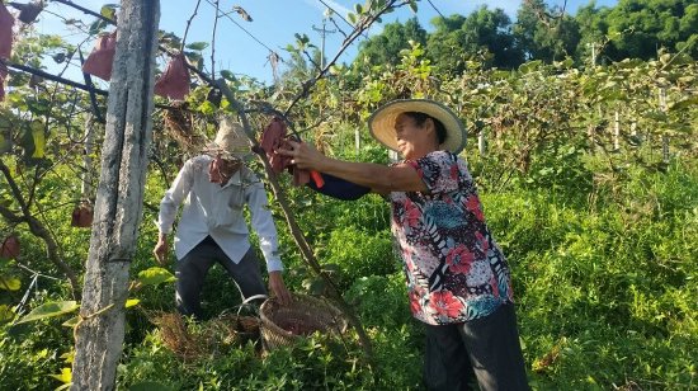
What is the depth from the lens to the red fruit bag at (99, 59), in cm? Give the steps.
Edge pixels: (115, 30), (106, 80)
True span parallel to the image plane ~ 12.3 cm
Apparent span = sqrt((115 - 106)**2 + (80 - 30)**2) = 51 px
Focal length ~ 570 px
Distance = focal length * true span / apparent span = 570 * 12.3 / 51 = 137.5 cm
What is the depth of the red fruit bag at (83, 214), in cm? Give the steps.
Edge pixels: (82, 201), (82, 227)
True span parallel to the image plane ~ 10.8 cm
Apparent span = 227 - 201 = 26 px
Distance = focal length * true span / apparent span = 570 * 10.8 / 26 = 236.8 cm
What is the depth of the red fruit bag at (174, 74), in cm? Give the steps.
Edge pixels: (178, 53), (178, 100)
True span parallel to the image plane ~ 12.9 cm
Apparent span = 100 - 53 = 47 px
Distance = focal length * true span / apparent span = 570 * 12.9 / 47 = 156.4 cm
